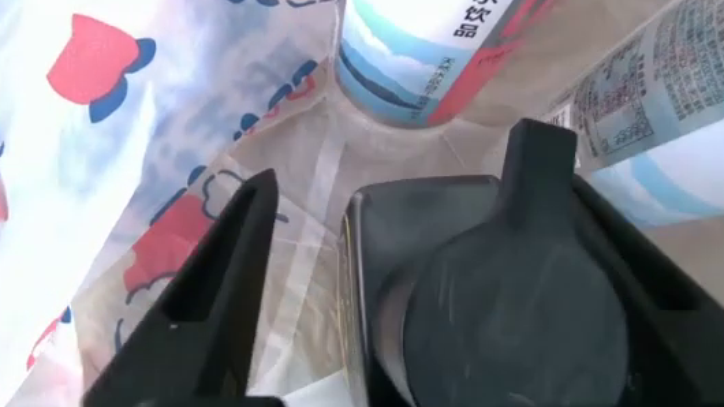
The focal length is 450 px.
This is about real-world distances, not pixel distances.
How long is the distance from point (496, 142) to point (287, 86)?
0.09 m

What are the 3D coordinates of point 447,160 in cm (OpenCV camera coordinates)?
(3.6, -1.8, 19.1)

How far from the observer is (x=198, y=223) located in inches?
7.08

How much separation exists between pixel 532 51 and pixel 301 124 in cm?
10.8

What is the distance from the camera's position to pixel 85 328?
6.35 inches

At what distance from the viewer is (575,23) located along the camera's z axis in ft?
0.66

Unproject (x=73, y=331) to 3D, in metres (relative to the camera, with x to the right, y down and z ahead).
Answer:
(-0.102, 0.045, 0.159)

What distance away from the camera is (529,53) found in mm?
199

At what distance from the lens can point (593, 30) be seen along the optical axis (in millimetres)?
201

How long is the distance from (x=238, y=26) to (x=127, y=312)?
0.11 m

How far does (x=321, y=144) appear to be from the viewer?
188 mm

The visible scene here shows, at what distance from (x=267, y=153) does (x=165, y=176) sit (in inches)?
1.89

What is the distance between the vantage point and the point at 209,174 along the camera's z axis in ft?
0.59

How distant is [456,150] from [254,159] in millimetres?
85

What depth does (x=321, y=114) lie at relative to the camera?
18.9 cm

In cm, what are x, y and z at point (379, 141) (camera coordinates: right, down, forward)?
(0.6, -2.4, 17.0)

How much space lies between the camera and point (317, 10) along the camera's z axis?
0.565ft
